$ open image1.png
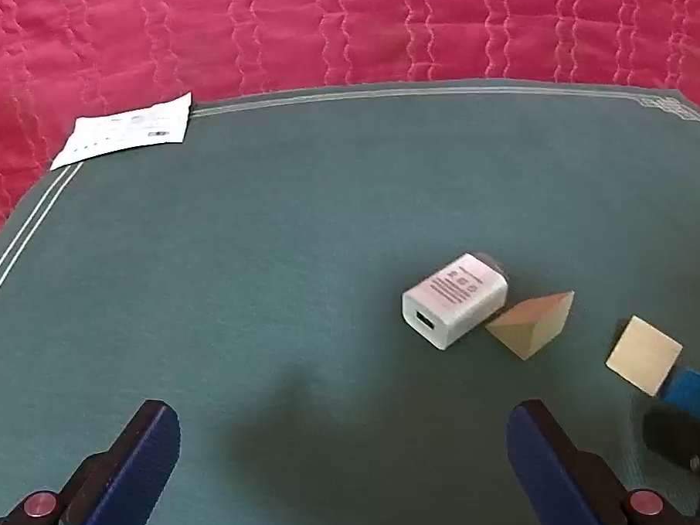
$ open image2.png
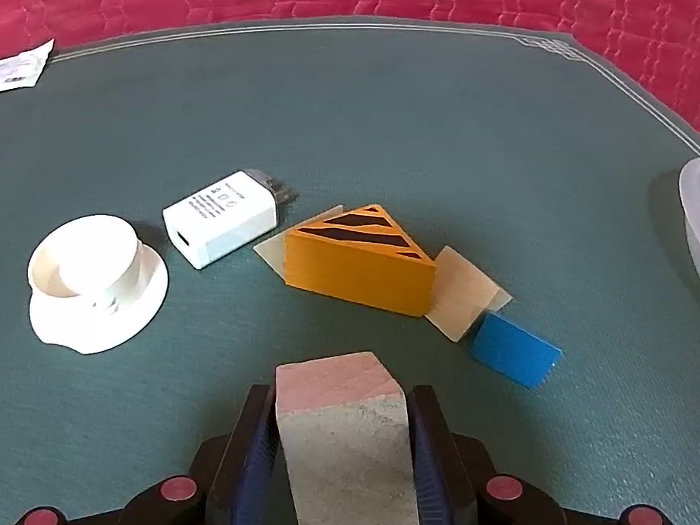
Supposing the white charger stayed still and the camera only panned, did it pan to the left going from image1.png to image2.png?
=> no
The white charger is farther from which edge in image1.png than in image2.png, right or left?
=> left
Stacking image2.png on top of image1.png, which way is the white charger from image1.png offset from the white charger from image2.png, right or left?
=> right
